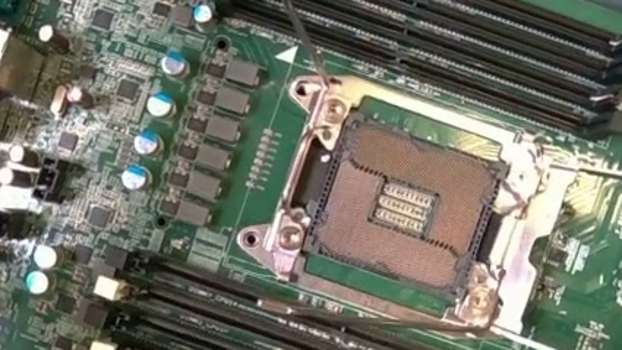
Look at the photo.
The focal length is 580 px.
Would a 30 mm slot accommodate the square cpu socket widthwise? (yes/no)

No

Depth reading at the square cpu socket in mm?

~206 mm

